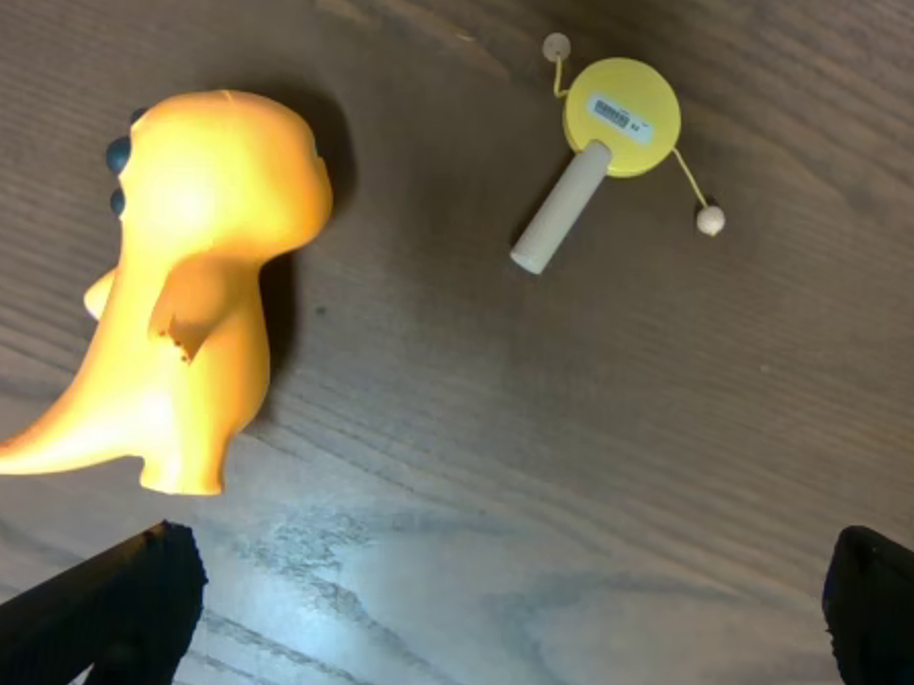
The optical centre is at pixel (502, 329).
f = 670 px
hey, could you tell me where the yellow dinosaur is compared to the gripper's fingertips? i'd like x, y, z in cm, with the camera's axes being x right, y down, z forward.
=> [-9.0, -7.7, 11.9]
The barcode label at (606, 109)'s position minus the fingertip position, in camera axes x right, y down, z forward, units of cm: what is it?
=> [4.3, -12.5, 18.1]
